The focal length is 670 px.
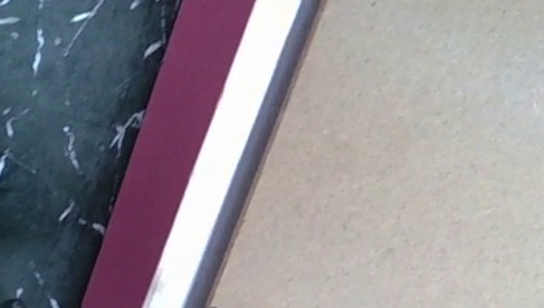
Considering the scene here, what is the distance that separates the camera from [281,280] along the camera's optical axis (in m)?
0.182

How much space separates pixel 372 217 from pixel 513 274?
57mm

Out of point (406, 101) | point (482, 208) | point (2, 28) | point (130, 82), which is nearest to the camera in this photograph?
point (2, 28)

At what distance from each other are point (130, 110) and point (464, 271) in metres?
0.113

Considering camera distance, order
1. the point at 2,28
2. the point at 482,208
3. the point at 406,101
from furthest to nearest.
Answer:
the point at 482,208
the point at 406,101
the point at 2,28

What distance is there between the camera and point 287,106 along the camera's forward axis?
0.551 ft

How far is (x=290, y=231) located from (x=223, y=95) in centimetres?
4.6

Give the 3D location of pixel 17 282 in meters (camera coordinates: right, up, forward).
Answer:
(-0.057, -0.029, 0.144)

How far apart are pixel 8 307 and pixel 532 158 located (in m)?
0.150

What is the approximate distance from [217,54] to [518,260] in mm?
120

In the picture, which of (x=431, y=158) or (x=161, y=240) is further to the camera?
(x=431, y=158)

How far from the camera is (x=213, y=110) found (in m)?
0.150

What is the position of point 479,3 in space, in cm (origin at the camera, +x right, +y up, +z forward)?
(4.9, 3.6, 18.5)

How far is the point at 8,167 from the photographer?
13.0 centimetres

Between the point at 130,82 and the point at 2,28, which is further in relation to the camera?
the point at 130,82

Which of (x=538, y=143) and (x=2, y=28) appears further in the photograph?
(x=538, y=143)

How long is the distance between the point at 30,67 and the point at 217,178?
0.053m

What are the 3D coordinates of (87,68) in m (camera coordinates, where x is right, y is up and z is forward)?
(-0.038, 0.018, 0.137)

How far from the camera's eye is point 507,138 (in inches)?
7.94

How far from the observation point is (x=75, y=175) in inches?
5.72

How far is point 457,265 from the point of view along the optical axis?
206mm

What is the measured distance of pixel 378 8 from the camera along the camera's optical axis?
0.172 metres

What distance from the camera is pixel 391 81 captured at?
0.589 feet
